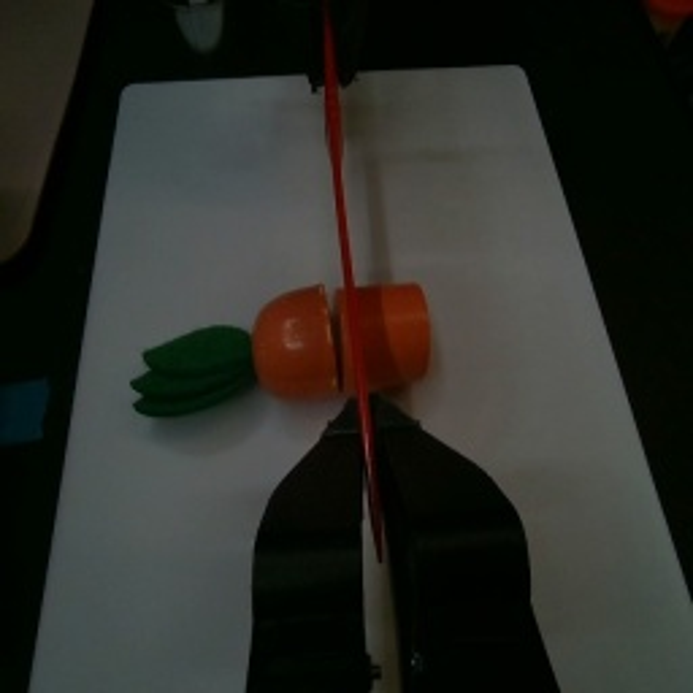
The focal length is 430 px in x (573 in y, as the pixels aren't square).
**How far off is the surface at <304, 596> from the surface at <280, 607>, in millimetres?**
4 millimetres.

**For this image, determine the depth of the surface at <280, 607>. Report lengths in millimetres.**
71 millimetres.

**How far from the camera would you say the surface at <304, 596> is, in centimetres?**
7.1 centimetres.

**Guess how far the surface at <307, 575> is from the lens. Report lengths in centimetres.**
7.1 centimetres.

